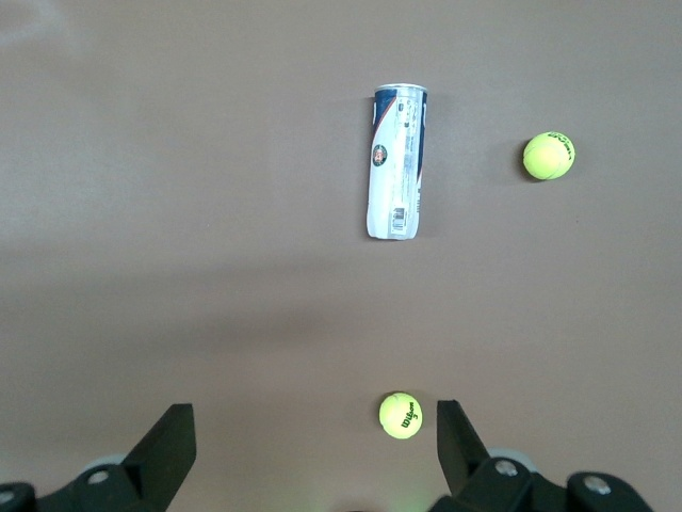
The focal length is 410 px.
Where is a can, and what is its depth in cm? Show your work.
Pixel: (399, 122)
Edges: (391, 239), (401, 84)
Apparent size = sqrt((401 - 391)^2 + (239 - 84)^2) = 155 px
Physical size: about 21.2 cm
Depth = focal length * physical size / apparent size = 410 * 21.2 / 155 = 56.1 cm
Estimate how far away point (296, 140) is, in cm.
63.1
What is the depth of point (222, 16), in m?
0.606
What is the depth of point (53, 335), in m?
0.689
